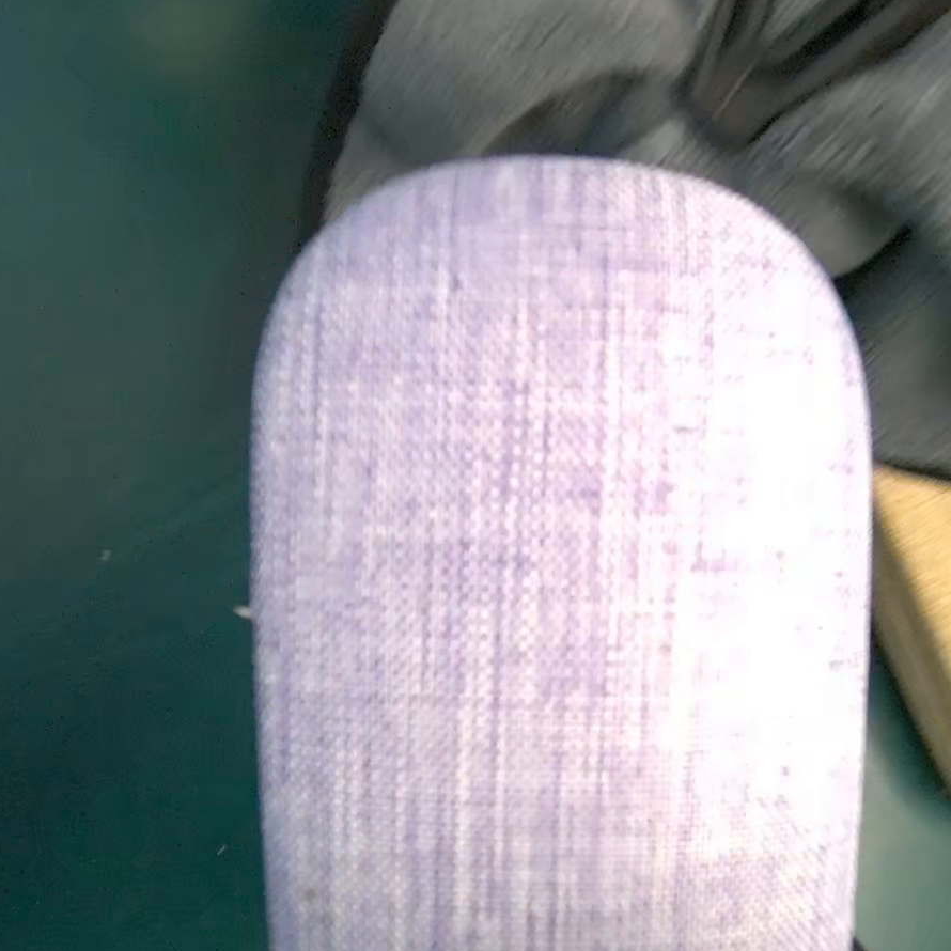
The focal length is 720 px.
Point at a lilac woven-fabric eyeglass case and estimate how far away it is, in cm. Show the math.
Location: (564, 403)
Edge pixels: (256, 633), (867, 633)
Size in pixels = 867 − 256 = 611 px
Real size ≈ 5.8 cm
Depth = focal length × real size / size in pixels = 720 × 5.8 / 611 = 6.8 cm
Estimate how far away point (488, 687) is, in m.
0.062
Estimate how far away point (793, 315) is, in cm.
6.8
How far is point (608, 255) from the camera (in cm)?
6.5
